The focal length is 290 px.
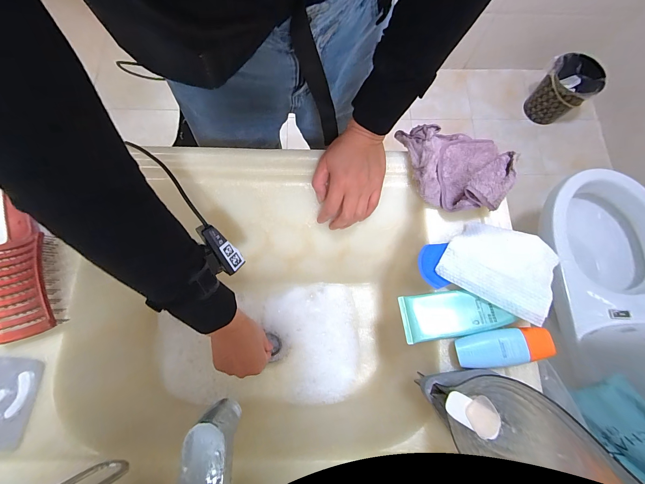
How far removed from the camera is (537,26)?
1.333 meters

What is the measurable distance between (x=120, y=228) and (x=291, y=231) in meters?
0.246

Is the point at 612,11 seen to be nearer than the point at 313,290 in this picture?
No

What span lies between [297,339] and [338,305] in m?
0.093

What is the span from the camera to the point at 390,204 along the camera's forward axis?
1.449 feet

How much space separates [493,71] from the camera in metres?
1.522

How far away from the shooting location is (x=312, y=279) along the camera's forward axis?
1.669ft

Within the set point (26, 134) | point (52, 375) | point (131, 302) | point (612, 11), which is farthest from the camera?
point (612, 11)

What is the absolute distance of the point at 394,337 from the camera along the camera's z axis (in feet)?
1.514

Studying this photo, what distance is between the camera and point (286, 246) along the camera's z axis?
1.573 ft

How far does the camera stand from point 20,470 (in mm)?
302

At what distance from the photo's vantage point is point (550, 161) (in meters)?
1.548

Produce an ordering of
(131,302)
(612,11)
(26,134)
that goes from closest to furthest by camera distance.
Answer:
1. (26,134)
2. (131,302)
3. (612,11)

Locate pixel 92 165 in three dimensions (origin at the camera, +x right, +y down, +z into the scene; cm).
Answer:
(-18.6, -6.2, 23.0)

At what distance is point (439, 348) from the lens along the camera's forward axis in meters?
0.372

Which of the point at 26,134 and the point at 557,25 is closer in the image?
the point at 26,134

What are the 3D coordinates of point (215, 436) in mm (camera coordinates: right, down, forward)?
(-84, 152, 222)

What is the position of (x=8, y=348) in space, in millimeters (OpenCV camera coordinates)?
(-374, 127, 339)

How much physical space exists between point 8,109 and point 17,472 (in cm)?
36.9

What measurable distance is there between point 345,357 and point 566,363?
715 millimetres

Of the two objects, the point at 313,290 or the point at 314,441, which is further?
the point at 313,290

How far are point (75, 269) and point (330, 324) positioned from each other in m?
0.377

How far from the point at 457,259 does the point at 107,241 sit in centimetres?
38.2
